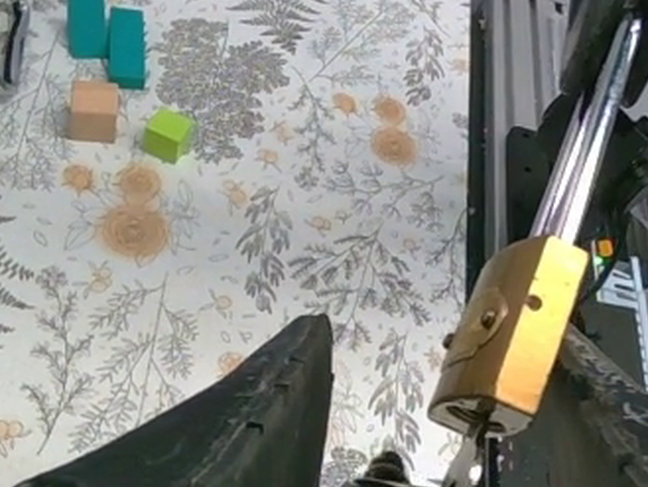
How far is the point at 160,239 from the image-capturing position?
23.08 inches

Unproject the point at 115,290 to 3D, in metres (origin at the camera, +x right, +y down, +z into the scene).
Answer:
(-0.129, 0.030, 0.556)

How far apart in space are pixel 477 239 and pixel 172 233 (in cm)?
22.9

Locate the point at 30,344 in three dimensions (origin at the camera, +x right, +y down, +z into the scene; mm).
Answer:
(-169, 59, 524)

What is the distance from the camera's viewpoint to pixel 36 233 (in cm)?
56.7

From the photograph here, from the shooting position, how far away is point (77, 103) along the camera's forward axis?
1.974ft

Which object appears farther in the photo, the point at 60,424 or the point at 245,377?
the point at 60,424

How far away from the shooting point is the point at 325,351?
123 mm

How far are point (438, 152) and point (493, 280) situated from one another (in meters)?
0.580

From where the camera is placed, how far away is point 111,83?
614 millimetres

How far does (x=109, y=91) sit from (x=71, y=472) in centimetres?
55.6

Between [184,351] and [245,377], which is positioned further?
[184,351]

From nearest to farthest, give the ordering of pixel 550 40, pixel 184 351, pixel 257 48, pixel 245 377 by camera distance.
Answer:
1. pixel 245 377
2. pixel 184 351
3. pixel 257 48
4. pixel 550 40

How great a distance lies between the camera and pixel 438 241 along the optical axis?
0.644 m

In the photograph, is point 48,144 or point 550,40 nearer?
point 48,144

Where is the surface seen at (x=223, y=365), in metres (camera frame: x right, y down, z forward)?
(-0.060, 0.076, 0.544)

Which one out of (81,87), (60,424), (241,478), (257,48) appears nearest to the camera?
(241,478)

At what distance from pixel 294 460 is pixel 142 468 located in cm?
1.4

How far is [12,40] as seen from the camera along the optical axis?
64.9 centimetres

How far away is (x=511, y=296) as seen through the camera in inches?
4.83

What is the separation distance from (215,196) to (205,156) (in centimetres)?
3.7

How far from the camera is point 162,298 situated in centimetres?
56.2

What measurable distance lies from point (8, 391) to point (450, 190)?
351 millimetres
